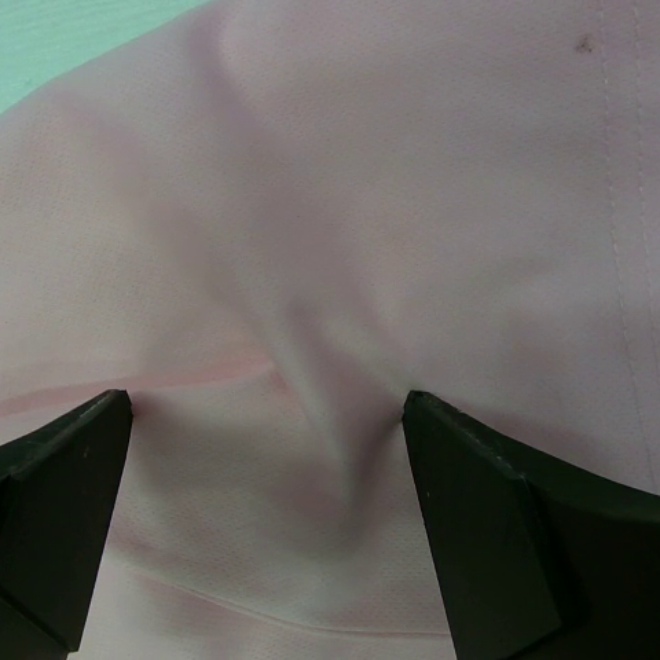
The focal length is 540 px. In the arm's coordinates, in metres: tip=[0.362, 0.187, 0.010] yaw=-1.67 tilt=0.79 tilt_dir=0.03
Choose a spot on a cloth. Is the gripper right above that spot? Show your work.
Cloth: pixel (283, 216)
Where the gripper would land: (264, 403)
Gap right in the image: about 0.006 m
Gap up in the image: about 0.051 m
Image right, in the arm's axes = (cos(yaw), sin(yaw)) = (cos(-1.67), sin(-1.67)) = (-0.099, -0.995)
Image up, in the arm's axes = (-sin(yaw), cos(yaw)) = (0.995, -0.099)
Move = gap right * image right + gap up * image up = 0.006 * (-0.099, -0.995) + 0.051 * (0.995, -0.099) = (0.050, -0.011) m
Target = tip + move = (0.362, 0.187) + (0.050, -0.011) = (0.412, 0.176) m
Distance to move = sqrt(0.050^2 + (-0.011)^2) = 0.051 m
Lined up (within 0.02 m)? 0.051 >= 0.02, so no
